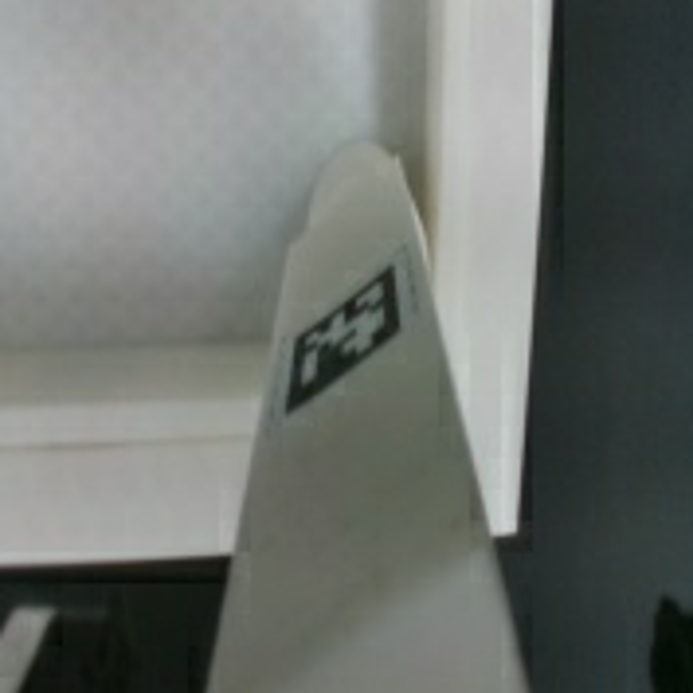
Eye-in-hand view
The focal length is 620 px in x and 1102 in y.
The picture puts the spot at pixel <338, 479> at a depth of 7.9cm.
Of the leg seen at <369, 522> and the spot at pixel <604, 45>, the one in front from the camera's view is the leg seen at <369, 522>.
The spot at pixel <483, 135> and the leg seen at <369, 522> sit about 10.7cm from each other.
The range from the camera to the spot at pixel <647, 444> is 21.3cm.
